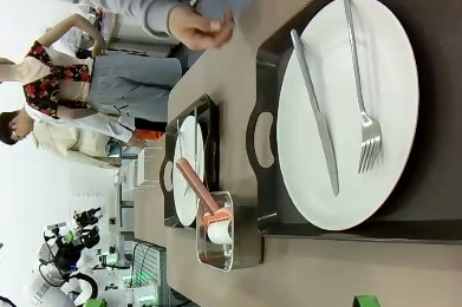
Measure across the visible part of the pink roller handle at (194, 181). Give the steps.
Real span ≈ 10.7 cm
Endpoints: (179, 160), (216, 212)
Apparent span = √((216 − 179)² + (212 − 160)²) = 64 px
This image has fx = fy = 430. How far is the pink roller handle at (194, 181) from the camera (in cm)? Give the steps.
Distance = focal length × real span / apparent span = 430 × 10.7 / 64 = 71.9 cm
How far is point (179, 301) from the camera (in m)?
2.180
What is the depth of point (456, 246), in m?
0.328
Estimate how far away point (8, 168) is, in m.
4.322
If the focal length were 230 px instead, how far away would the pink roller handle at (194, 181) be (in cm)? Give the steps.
Distance = focal length × real span / apparent span = 230 × 10.7 / 64 = 38.5 cm
